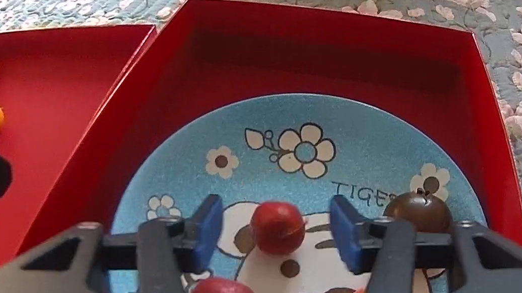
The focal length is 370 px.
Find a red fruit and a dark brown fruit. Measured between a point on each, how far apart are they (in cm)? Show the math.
Red fruit: pixel (278, 226), depth ~ 17.4 cm
Dark brown fruit: pixel (418, 210), depth ~ 18.2 cm
Gap across the image ~ 7.4 cm
Depth gap = 18.2 - 17.4 = 0.8 cm
Total distance = sqrt(gap across the image**2 + depth gap**2) = sqrt(7.4**2 + 0.8**2) = 7.4 cm
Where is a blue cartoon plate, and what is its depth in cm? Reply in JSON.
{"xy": [190, 165], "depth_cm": 23.0}
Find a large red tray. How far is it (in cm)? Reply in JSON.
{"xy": [320, 55], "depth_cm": 30.2}
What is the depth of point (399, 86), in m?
0.299
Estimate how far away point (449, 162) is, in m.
0.209
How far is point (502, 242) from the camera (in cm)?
7.4
